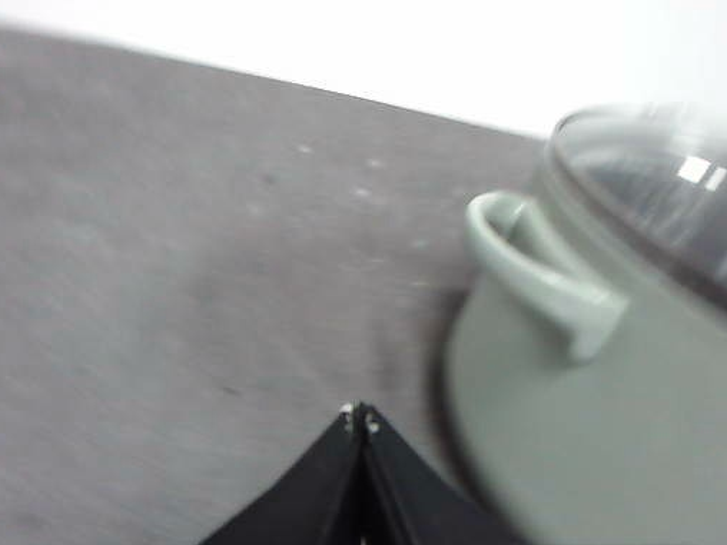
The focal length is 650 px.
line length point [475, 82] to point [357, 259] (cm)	42.0
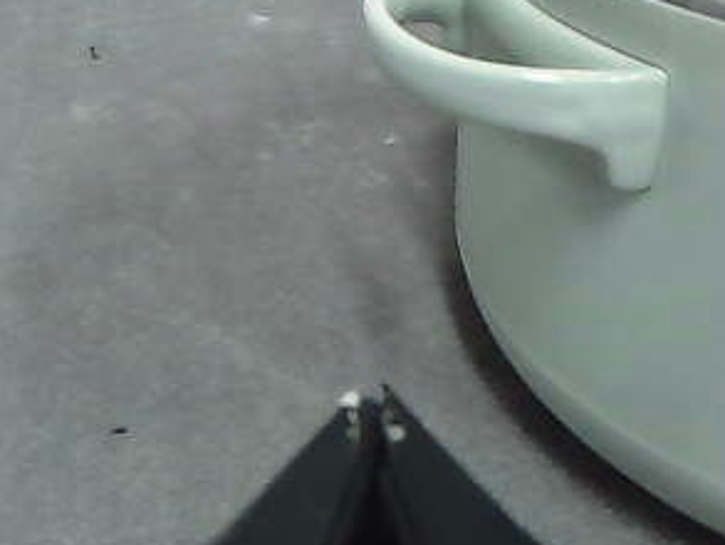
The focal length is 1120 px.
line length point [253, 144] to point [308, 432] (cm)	15.4
